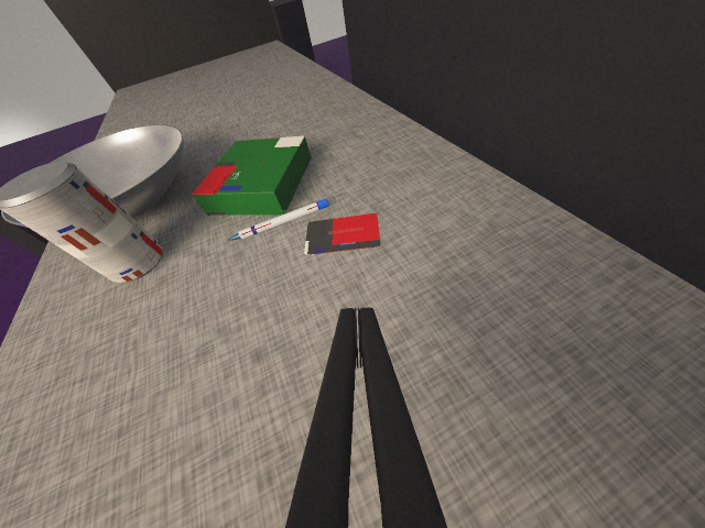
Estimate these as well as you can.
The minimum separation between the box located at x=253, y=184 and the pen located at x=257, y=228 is 0.8 centimeters.
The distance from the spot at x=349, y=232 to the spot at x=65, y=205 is 26.4 centimeters.
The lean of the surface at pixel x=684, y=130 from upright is 0 degrees.
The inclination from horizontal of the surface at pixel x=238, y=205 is 90 degrees.
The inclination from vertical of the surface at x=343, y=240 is 90 degrees.
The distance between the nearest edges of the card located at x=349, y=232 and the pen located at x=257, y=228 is 1.3 centimeters.
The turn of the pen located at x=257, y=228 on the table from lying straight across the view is 22 degrees.
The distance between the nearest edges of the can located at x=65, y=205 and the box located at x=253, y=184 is 6.8 centimeters.
